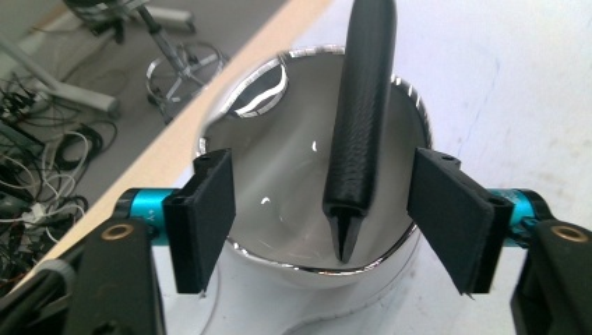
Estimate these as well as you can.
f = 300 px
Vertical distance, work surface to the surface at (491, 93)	0.0cm.
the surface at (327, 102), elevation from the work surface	7.7cm.
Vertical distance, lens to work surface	22.4cm.
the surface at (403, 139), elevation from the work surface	7.0cm.
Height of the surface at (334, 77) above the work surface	9.1cm.
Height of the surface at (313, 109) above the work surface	7.6cm.
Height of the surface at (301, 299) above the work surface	1.5cm.
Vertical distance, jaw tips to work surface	12.2cm.
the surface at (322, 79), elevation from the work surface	9.1cm.
